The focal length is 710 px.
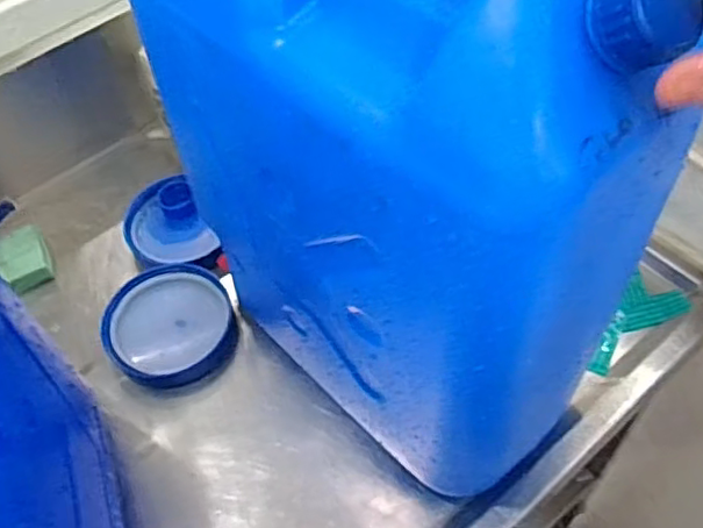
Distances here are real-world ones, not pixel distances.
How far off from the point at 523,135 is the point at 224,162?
234mm

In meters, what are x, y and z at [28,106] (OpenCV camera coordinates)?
(-0.356, -0.173, 0.767)

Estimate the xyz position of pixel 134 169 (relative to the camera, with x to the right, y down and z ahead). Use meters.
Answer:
(-0.248, -0.108, 0.799)

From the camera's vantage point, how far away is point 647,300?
2.153ft

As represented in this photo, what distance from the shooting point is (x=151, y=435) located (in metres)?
0.611

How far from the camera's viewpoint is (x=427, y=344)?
1.294 ft

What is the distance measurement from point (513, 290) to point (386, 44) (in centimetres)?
12.9

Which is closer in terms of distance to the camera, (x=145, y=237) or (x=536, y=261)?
(x=536, y=261)

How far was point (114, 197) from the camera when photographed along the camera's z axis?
78.3cm

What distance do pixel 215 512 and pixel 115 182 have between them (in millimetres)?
401

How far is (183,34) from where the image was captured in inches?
15.75

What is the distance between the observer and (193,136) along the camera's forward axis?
0.478 meters

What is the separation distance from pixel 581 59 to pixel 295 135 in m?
0.143

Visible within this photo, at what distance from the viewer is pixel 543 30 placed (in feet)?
0.886

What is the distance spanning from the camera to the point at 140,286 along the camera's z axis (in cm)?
67.2

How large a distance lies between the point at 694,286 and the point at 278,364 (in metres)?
0.389

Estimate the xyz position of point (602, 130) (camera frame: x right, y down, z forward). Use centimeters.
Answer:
(9.7, -5.1, 27.5)

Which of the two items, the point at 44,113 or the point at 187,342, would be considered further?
the point at 44,113

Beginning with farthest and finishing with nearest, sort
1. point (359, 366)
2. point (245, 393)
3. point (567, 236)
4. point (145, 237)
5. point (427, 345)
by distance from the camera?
point (145, 237) > point (245, 393) > point (359, 366) > point (427, 345) > point (567, 236)

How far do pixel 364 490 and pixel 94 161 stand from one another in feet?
1.597

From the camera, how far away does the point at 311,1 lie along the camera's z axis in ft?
1.166

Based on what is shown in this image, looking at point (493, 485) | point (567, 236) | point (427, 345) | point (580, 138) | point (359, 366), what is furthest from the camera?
point (493, 485)
